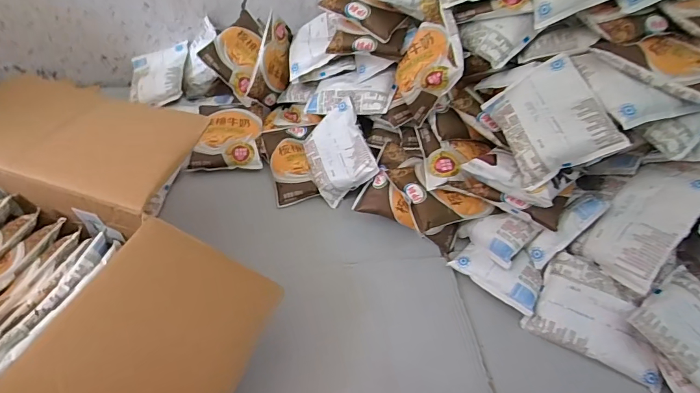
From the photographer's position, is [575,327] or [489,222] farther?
[489,222]

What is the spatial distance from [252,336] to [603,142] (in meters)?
0.344

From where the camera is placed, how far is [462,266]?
1.496 ft

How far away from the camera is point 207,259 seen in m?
0.344

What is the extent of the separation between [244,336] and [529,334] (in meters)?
0.281

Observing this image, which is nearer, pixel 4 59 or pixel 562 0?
pixel 562 0

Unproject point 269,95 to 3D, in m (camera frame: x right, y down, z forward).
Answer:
(-0.119, -0.149, 0.617)

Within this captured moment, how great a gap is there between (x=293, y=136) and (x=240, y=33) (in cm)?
17.7

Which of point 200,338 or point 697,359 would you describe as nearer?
point 200,338

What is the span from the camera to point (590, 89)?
40.2cm

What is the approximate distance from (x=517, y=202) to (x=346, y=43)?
0.284 meters

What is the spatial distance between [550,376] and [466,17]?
15.55 inches

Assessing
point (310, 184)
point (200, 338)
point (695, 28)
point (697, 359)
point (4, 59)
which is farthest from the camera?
point (4, 59)

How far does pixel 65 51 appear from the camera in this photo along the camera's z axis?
672mm

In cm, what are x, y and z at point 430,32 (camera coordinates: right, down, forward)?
(9.1, -18.7, 47.2)

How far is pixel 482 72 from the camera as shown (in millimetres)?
503

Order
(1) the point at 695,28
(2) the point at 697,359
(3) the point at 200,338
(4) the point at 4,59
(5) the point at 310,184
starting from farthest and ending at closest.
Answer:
(4) the point at 4,59, (5) the point at 310,184, (1) the point at 695,28, (2) the point at 697,359, (3) the point at 200,338

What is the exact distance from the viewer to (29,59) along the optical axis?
673 millimetres

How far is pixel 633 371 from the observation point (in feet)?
1.243

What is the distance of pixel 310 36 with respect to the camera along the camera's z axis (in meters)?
0.598

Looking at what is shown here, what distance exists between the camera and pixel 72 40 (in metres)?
0.660

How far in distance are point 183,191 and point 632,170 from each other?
0.521m

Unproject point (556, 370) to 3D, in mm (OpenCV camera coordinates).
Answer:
(200, 169, 396)
